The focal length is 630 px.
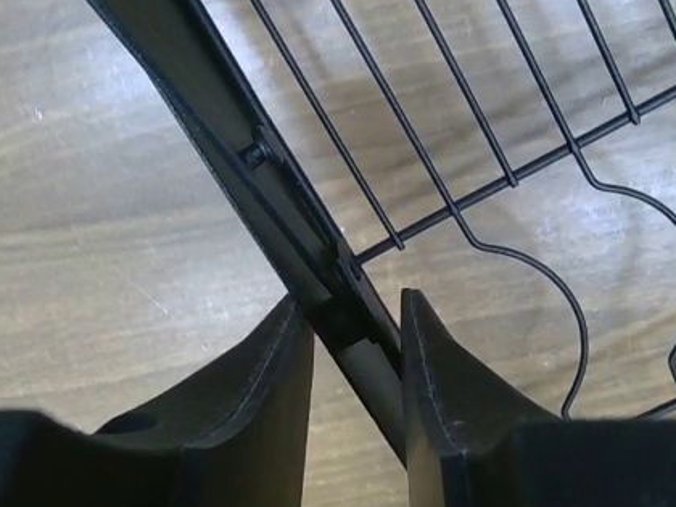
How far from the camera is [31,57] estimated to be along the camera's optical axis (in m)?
0.189

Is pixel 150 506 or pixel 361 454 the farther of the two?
pixel 361 454

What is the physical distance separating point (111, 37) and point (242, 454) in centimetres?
15.0

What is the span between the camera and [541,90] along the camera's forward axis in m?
0.178

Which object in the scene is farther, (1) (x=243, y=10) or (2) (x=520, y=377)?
(2) (x=520, y=377)

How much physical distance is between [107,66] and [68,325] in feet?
0.292

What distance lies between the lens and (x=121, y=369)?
0.226 metres

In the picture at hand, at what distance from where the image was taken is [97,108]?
7.60 inches

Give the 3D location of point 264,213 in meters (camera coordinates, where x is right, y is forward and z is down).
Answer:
(-0.014, 0.126, -0.008)

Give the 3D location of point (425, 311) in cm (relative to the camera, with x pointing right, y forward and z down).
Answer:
(1.8, 12.9, 1.2)

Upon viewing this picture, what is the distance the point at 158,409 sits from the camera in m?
0.084

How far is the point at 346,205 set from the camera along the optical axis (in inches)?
7.79

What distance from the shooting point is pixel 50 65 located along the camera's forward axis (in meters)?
0.189

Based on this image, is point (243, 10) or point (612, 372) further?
point (612, 372)

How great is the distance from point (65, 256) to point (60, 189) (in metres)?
0.023

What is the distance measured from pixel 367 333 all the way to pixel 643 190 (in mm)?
106

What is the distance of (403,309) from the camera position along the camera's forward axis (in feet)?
0.436

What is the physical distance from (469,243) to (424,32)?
6.7cm

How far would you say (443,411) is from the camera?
0.258 ft

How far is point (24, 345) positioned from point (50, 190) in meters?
0.058

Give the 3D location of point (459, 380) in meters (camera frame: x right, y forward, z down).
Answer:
(0.018, 0.090, 0.018)

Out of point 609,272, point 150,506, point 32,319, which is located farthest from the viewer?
point 32,319

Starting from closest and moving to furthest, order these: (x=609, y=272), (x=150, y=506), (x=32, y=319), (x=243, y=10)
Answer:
(x=150, y=506) → (x=243, y=10) → (x=609, y=272) → (x=32, y=319)
